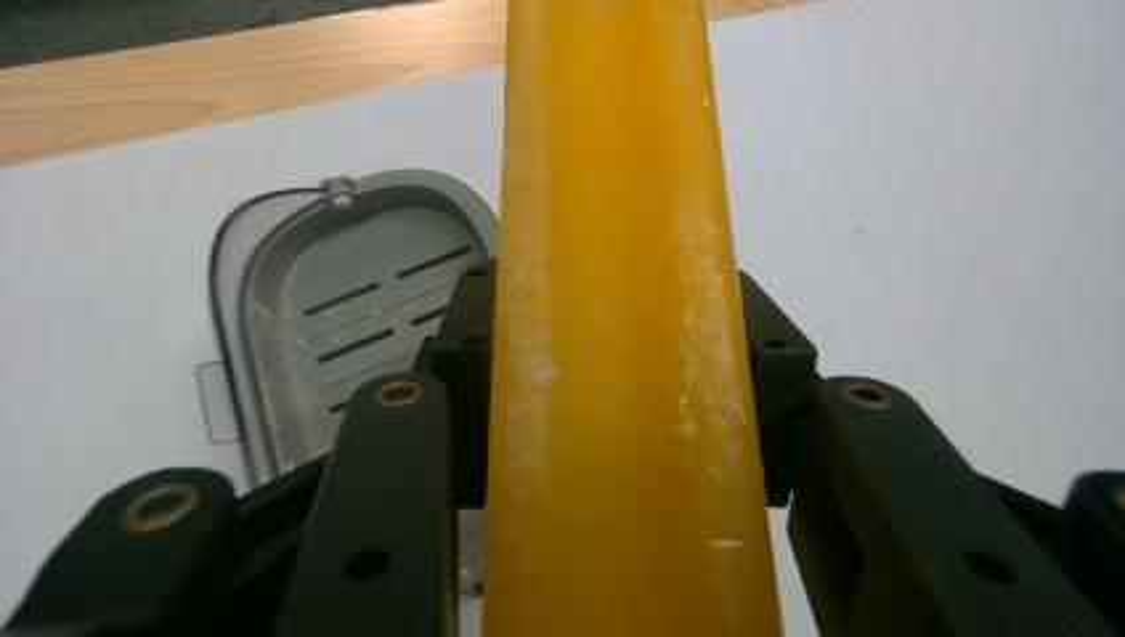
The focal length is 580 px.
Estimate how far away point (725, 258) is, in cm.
8.0
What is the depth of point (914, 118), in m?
0.297
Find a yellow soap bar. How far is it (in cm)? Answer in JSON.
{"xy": [627, 548], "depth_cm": 6.7}
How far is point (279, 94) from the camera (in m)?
0.258
